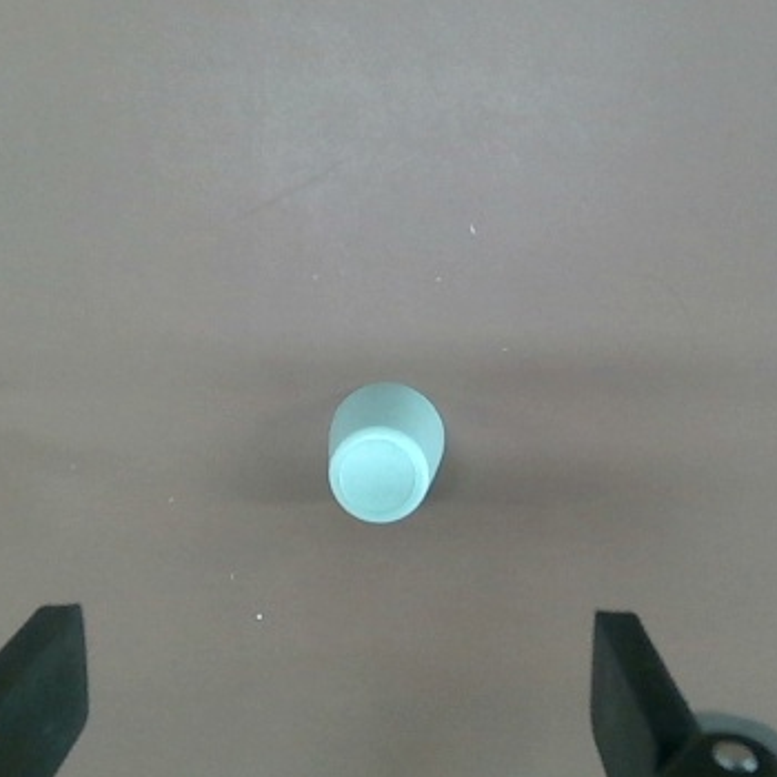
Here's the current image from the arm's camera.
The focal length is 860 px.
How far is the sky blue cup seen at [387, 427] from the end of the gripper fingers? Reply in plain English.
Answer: Measured from the fingertips, the sky blue cup seen at [387, 427] is 322 mm away.
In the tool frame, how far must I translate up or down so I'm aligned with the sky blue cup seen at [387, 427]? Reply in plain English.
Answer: The up/down move of the end effector in its own frame that lines it up with the sky blue cup seen at [387, 427] is 39 mm down.
